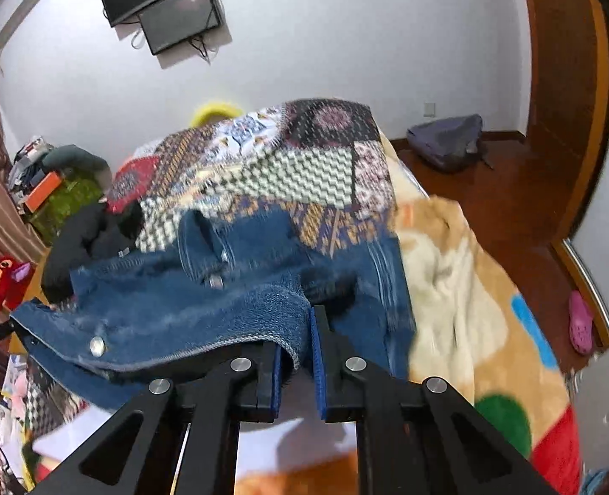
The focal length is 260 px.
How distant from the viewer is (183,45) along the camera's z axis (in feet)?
3.079

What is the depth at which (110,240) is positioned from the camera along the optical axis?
383 mm

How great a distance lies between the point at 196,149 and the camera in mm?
632

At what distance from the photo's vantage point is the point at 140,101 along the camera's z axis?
1.105 meters

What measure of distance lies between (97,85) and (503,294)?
6.211 ft

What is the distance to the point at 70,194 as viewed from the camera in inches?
43.91

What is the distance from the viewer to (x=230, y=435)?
0.050 metres

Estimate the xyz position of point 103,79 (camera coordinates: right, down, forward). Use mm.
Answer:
(-1146, -985, 938)

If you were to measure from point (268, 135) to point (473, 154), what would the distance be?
121.5 centimetres

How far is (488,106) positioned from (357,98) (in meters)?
0.953

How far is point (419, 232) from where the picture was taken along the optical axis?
0.278 metres

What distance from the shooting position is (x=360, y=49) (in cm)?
105.9

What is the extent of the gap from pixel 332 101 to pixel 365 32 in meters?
0.808

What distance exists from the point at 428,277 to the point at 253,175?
0.396 m

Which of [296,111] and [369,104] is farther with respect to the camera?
[369,104]

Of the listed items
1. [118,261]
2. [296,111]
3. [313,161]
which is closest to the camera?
[118,261]

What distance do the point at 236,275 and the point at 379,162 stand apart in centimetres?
36.4

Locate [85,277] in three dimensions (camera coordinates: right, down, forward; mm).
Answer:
(-353, 47, 312)

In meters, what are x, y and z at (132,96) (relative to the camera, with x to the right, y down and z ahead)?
(-0.971, -0.871, 1.071)

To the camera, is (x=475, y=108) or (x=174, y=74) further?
(x=475, y=108)

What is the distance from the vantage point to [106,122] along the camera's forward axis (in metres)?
1.134

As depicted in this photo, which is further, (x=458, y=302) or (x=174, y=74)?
(x=174, y=74)

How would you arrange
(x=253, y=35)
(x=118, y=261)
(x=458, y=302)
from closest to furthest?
1. (x=458, y=302)
2. (x=118, y=261)
3. (x=253, y=35)
